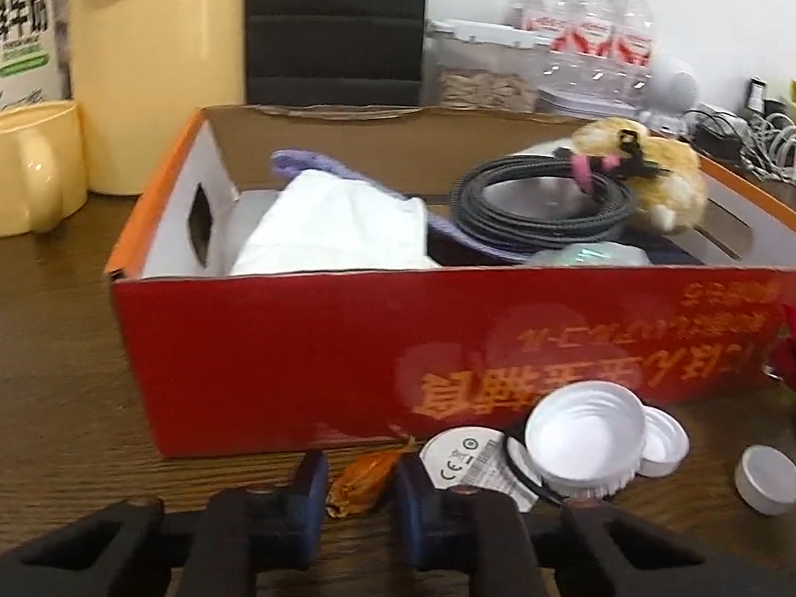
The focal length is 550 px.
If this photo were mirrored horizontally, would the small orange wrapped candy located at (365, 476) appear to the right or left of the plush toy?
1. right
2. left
1. right
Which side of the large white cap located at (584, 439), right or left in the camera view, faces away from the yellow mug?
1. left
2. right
2. right
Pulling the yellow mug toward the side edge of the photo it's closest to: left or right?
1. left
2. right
1. left
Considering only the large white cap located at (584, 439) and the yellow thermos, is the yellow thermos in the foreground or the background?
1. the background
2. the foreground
1. the background
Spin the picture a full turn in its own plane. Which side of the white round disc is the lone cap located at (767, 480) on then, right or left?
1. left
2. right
2. right
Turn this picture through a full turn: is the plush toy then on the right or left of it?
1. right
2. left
1. right
